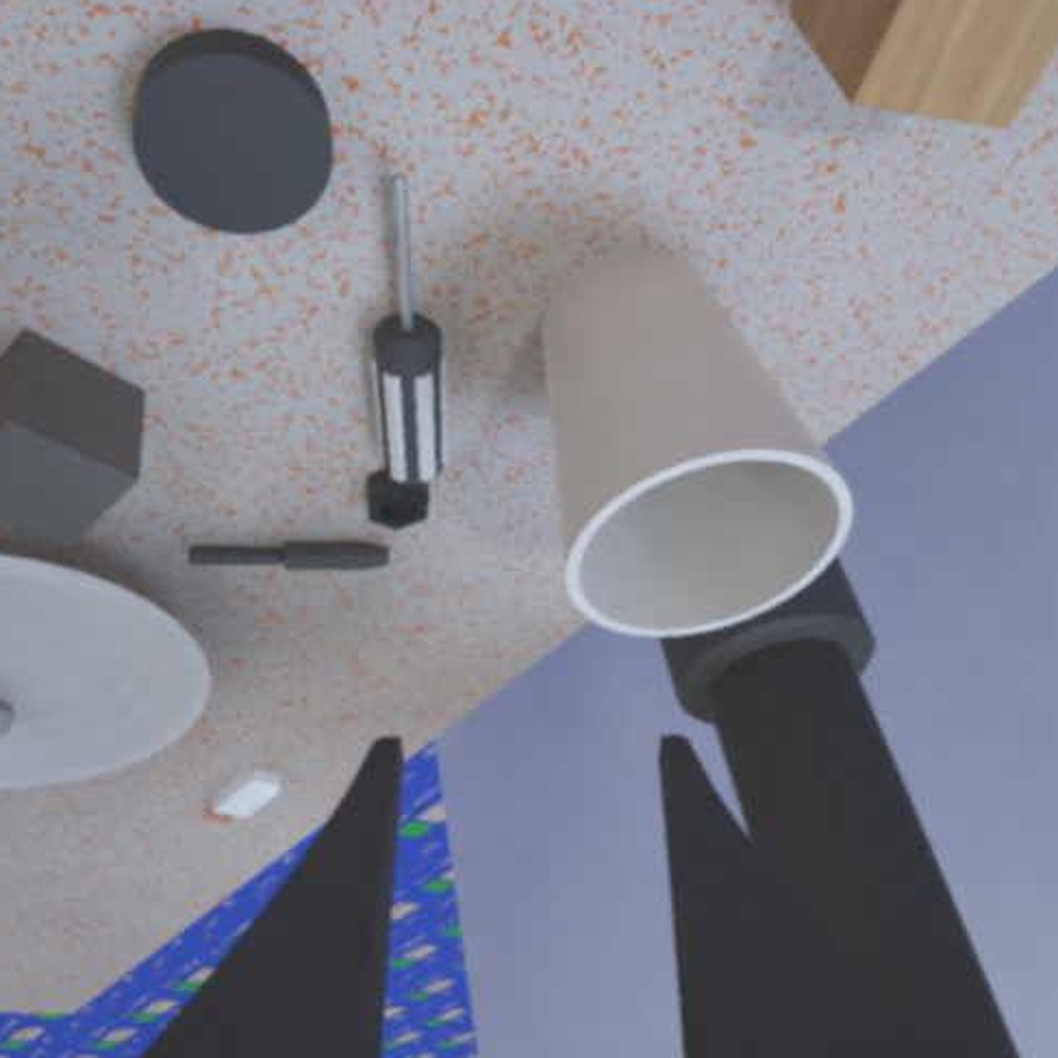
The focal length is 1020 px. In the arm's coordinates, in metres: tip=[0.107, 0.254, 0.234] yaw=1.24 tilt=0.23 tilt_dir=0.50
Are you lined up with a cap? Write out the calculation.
Cap: pixel (231, 131)
Spot straight below the gripper: (390, 39)
Offset right in the image ~ -0.037 m
Offset up in the image ~ -0.010 m
Image right, in the arm's axes = (cos(yaw), sin(yaw)) = (cos(1.24), sin(1.24)) = (0.325, 0.946)
Image up, in the arm's axes = (-sin(yaw), cos(yaw)) = (-0.946, 0.325)
Move = offset right * image right + offset up * image up = -0.037 * (0.325, 0.946) + (-0.010) * (-0.946, 0.325) = (-0.003, -0.038) m
New position = tip + move = (0.107, 0.254) + (-0.003, -0.038) = (0.104, 0.216) m
Distance to move = sqrt((-0.003)**2 + (-0.038)**2) = 0.038 m
Lined up (within 0.02 m)? 0.038 >= 0.02, so no
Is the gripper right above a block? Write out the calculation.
Block: pixel (44, 442)
Spot straight below the gripper: (390, 39)
Offset right in the image ~ -0.096 m
Offset up in the image ~ -0.072 m
Image right, in the arm's axes = (cos(yaw), sin(yaw)) = (cos(1.24), sin(1.24)) = (0.325, 0.946)
Image up, in the arm's axes = (-sin(yaw), cos(yaw)) = (-0.946, 0.325)
Move = offset right * image right + offset up * image up = -0.096 * (0.325, 0.946) + (-0.072) * (-0.946, 0.325) = (0.037, -0.114) m
New position = tip + move = (0.107, 0.254) + (0.037, -0.114) = (0.144, 0.140) m
Distance to move = sqrt(0.037**2 + (-0.114)**2) = 0.120 m
Lined up (within 0.02 m)? 0.120 >= 0.02, so no
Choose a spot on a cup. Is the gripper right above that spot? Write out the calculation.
Cup: pixel (659, 418)
Spot straight below the gripper: (390, 39)
Offset right in the image ~ 0.047 m
Offset up in the image ~ -0.054 m
Image right, in the arm's axes = (cos(yaw), sin(yaw)) = (cos(1.24), sin(1.24)) = (0.325, 0.946)
Image up, in the arm's axes = (-sin(yaw), cos(yaw)) = (-0.946, 0.325)
Move = offset right * image right + offset up * image up = 0.047 * (0.325, 0.946) + (-0.054) * (-0.946, 0.325) = (0.066, 0.027) m
New position = tip + move = (0.107, 0.254) + (0.066, 0.027) = (0.173, 0.281) m
Distance to move = sqrt(0.066**2 + 0.027**2) = 0.071 m
Lined up (within 0.02 m)? 0.071 >= 0.02, so no
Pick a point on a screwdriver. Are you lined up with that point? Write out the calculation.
Screwdriver: pixel (409, 372)
Spot straight below the gripper: (390, 39)
Offset right in the image ~ -0.006 m
Offset up in the image ~ -0.078 m
Image right, in the arm's axes = (cos(yaw), sin(yaw)) = (cos(1.24), sin(1.24)) = (0.325, 0.946)
Image up, in the arm's axes = (-sin(yaw), cos(yaw)) = (-0.946, 0.325)
Move = offset right * image right + offset up * image up = -0.006 * (0.325, 0.946) + (-0.078) * (-0.946, 0.325) = (0.072, -0.031) m
New position = tip + move = (0.107, 0.254) + (0.072, -0.031) = (0.179, 0.223) m
Distance to move = sqrt(0.072**2 + (-0.031)**2) = 0.078 m
Lined up (within 0.02 m)? 0.078 >= 0.02, so no
